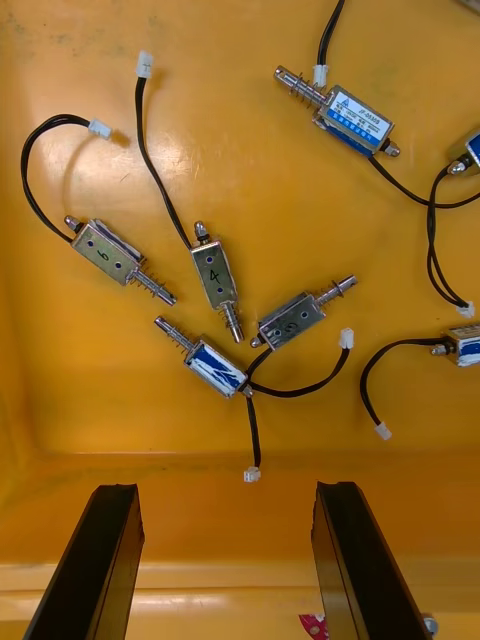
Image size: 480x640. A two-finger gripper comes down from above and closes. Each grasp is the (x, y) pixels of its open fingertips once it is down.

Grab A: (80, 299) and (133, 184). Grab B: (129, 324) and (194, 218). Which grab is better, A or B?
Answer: A

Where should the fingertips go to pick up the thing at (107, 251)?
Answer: [[110, 294], [156, 237]]

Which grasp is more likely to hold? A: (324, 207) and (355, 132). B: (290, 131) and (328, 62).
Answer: B

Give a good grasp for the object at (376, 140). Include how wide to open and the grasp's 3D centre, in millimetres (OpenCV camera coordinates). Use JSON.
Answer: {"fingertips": [[329, 169], [385, 90]], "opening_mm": 39, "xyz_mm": [55, -78, 170]}

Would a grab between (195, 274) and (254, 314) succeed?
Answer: No

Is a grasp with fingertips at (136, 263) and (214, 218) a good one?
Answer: No

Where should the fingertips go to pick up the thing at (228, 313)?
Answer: [[184, 294], [256, 270]]

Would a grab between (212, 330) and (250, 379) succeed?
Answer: No

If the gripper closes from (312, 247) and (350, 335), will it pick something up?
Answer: No

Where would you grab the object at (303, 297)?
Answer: [[285, 279], [312, 339]]

